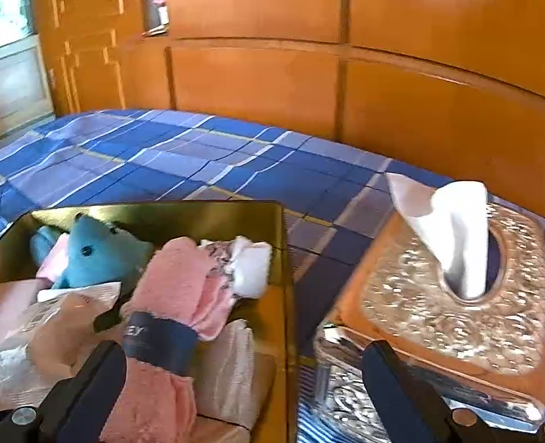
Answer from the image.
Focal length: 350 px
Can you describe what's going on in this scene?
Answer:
An open box filled with soft, bundled items in pink, teal and white sits on a surface covered in blue striped cloth, with a tissue box to its right. Orange-brown wooden panels stand in the background. Dark gripper tips reach in from the bottom of the view.
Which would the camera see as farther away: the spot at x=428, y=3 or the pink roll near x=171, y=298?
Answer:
the spot at x=428, y=3
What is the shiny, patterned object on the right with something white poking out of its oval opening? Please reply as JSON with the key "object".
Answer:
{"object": "tissue box"}
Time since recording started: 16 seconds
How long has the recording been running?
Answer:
The recording has been running for 16 seconds.
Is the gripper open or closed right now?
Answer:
It's open.
